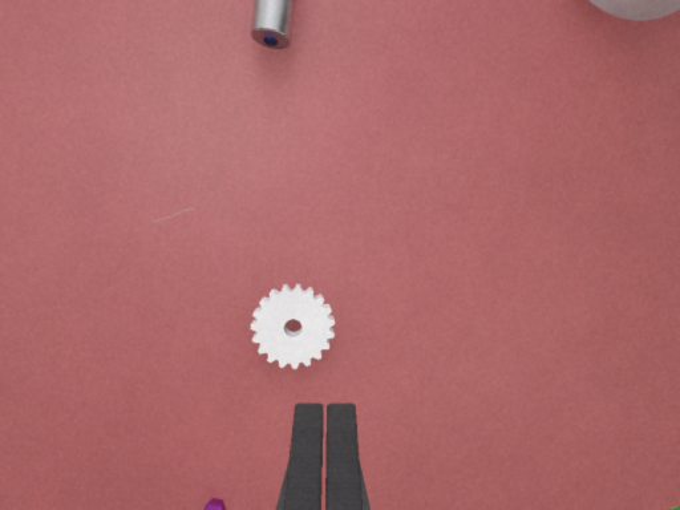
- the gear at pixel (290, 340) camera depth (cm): 18
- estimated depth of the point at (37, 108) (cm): 17
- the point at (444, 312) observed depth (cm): 19
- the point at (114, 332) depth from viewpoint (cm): 18
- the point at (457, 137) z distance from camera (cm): 19
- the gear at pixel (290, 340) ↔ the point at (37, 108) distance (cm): 16
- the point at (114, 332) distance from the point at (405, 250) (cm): 15
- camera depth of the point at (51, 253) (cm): 18
